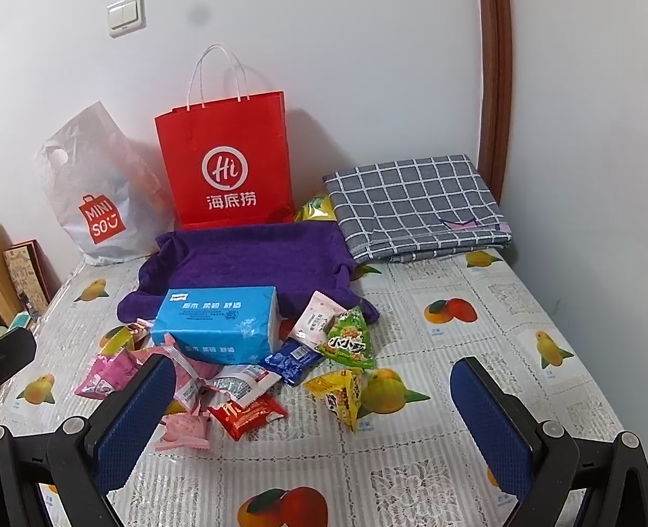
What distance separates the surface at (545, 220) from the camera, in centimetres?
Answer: 55.5 centimetres.
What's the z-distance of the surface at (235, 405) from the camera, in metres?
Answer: 0.305 metres.
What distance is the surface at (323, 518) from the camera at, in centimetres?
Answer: 22.5 centimetres.
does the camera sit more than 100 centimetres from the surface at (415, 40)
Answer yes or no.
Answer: No.
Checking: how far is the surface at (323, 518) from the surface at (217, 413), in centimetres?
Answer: 15.4 centimetres.
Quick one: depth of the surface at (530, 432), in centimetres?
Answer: 6.3 centimetres.
